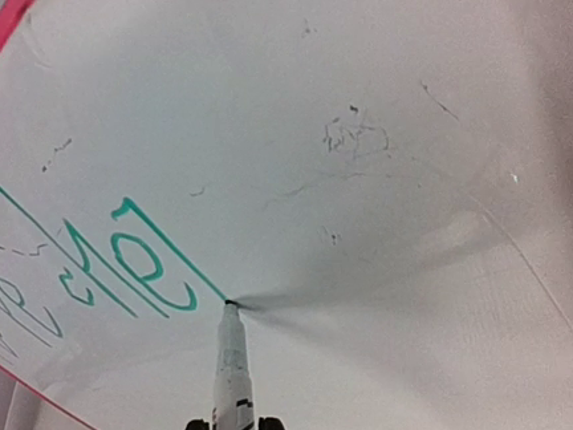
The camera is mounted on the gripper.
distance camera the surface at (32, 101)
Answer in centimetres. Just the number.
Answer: 9.9
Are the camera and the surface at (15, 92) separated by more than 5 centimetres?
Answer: Yes.
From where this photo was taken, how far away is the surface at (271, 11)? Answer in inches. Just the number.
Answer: 2.9
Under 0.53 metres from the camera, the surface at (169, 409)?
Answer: Yes.
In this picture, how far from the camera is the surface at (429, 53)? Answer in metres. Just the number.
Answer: 0.072
